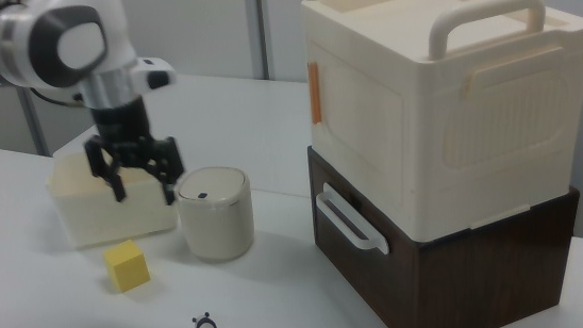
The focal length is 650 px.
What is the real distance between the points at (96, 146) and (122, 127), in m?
0.092
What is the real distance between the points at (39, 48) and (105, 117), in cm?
15.9
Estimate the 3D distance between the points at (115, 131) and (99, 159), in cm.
9.9
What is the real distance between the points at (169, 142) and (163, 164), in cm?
4.7
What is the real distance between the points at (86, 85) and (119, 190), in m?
0.194
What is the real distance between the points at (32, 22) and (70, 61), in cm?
5.7
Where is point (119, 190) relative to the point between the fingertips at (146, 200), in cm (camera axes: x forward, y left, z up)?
0.5, 4.1, 1.6
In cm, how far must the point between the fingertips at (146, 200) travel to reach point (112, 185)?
5.5
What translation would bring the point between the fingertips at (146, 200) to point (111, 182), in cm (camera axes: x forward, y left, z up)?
-0.8, 5.2, 2.7
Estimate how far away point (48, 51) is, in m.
0.728
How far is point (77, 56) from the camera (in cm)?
75.3
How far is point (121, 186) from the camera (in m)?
0.990
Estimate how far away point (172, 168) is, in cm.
90.8
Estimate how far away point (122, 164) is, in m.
0.940
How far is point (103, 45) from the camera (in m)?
0.783
